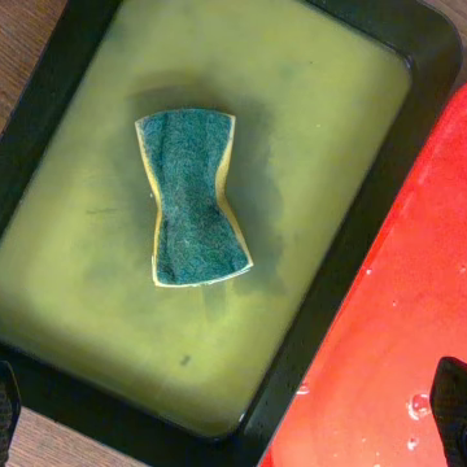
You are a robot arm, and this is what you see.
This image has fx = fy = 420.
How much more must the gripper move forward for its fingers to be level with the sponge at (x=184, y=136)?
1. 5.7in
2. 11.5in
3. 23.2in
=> 1
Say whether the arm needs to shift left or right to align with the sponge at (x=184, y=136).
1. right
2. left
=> 2
